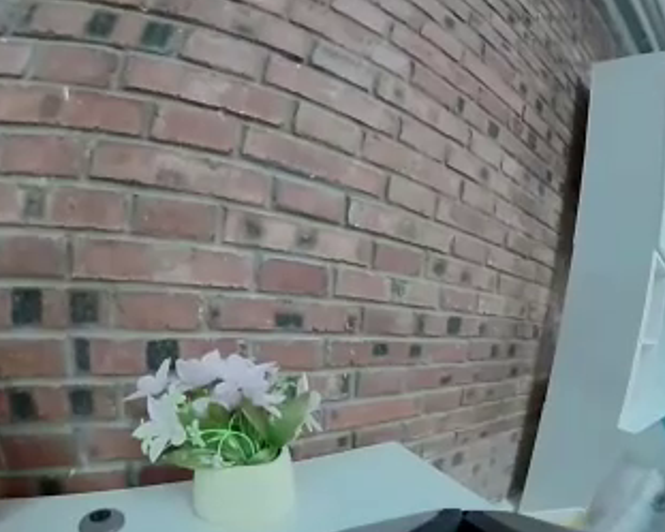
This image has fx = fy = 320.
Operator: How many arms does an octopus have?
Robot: Eight
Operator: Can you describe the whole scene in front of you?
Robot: A pale pot of white and light purple flowers with green leaves stands on a white surface. Behind it is a reddish brick wall, and a tall pale grey panel stands on the right.
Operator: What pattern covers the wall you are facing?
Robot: Rows of bricks with mortar lines
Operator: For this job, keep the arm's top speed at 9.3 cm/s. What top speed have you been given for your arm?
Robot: My arm's top speed is set to 9.3 cm/s.
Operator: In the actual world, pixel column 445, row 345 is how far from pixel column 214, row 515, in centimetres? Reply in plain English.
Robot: About 52.1 centimeters apart.
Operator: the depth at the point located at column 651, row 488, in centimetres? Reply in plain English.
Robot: The depth is 7.8 centimeters.
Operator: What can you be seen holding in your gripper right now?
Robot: Nothing that can be seen
